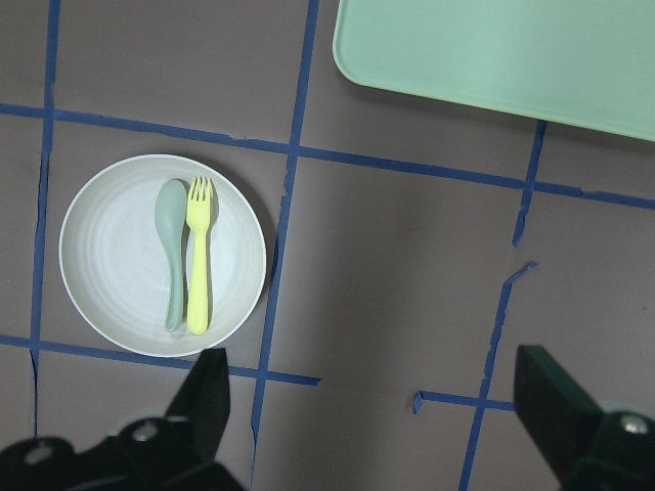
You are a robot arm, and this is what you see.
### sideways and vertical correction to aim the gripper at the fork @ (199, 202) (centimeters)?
Lining up the fingers on the fork @ (199, 202) means moving them 15 centimeters to the left and 2 centimeters up.

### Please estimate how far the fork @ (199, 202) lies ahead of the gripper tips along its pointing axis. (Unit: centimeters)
In the gripper's forward direction, the gap from the tips to the fork @ (199, 202) measures 31 centimeters.

